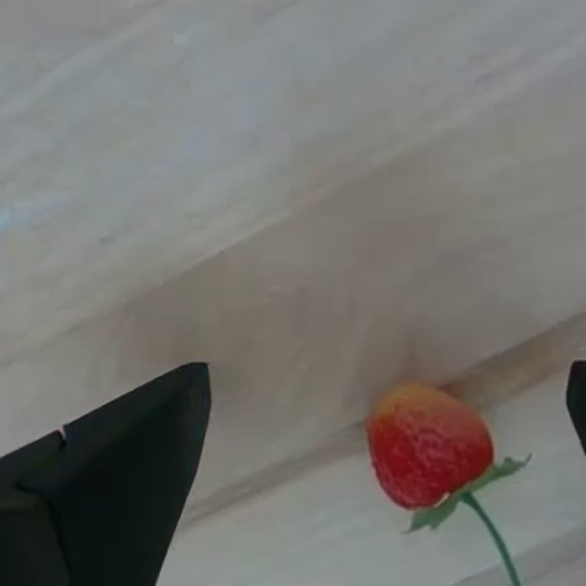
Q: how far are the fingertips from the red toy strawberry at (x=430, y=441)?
14 mm
